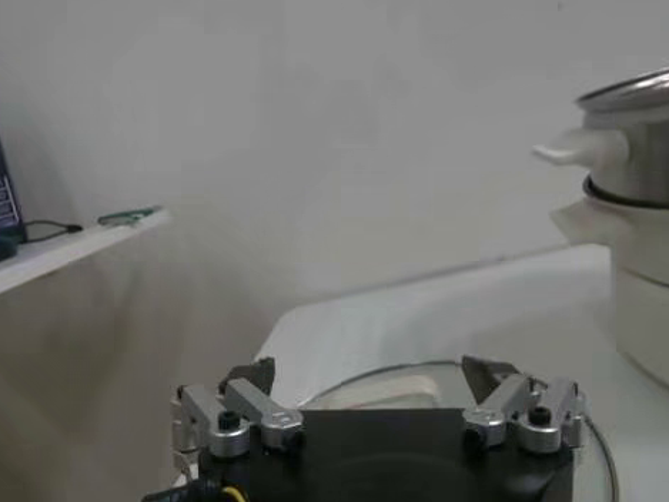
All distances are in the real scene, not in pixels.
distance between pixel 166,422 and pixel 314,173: 564 mm
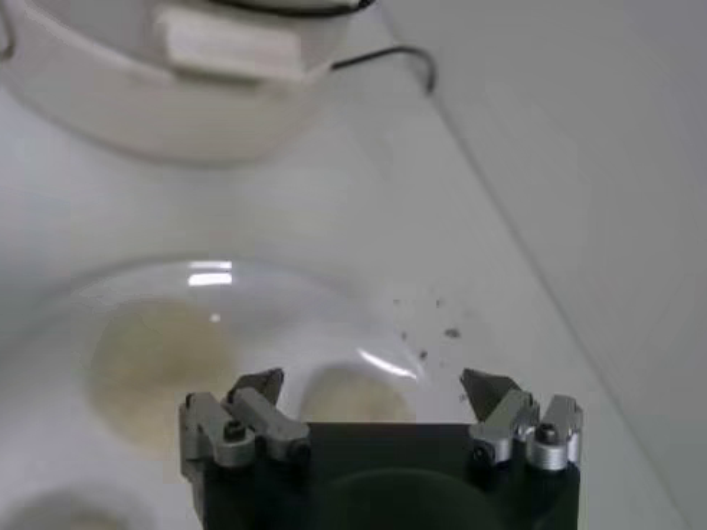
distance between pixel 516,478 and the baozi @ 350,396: 196 mm
